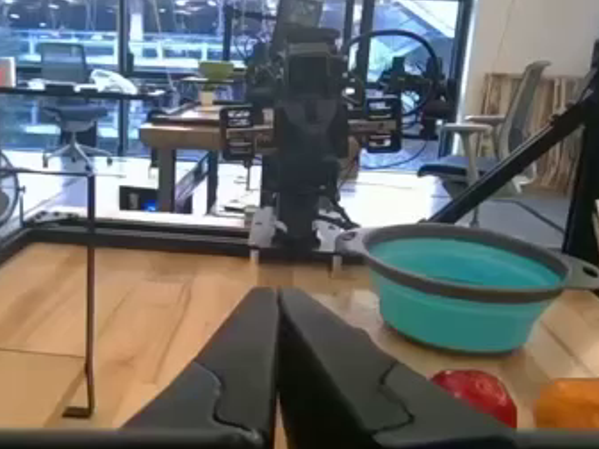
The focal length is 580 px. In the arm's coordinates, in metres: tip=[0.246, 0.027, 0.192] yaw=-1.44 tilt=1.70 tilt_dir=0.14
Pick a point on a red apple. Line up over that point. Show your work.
Red apple: at (473, 385)
Going straight down, the gripper lands: below the picture
Gap right in the picture ≈ 0.159 m
Gap up in the picture ≈ 0.254 m
Picture right, in the arm's axes = (cos(yaw), sin(yaw)) = (cos(-1.44), sin(-1.44)) = (0.130, -0.991)
Picture up, in the arm's axes = (-sin(yaw), cos(yaw)) = (0.991, 0.130)
Move = gap right · picture right + gap up · picture up = 0.159 · (0.130, -0.991) + 0.254 · (0.991, 0.130) = (0.272, -0.125) m
New position = tip + move = (0.246, 0.027) + (0.272, -0.125) = (0.518, -0.098) m
Distance to move = √(0.272² + (-0.125)²) = 0.299 m
Lined up already (within 0.02 m)? 0.299 ≥ 0.02, so no
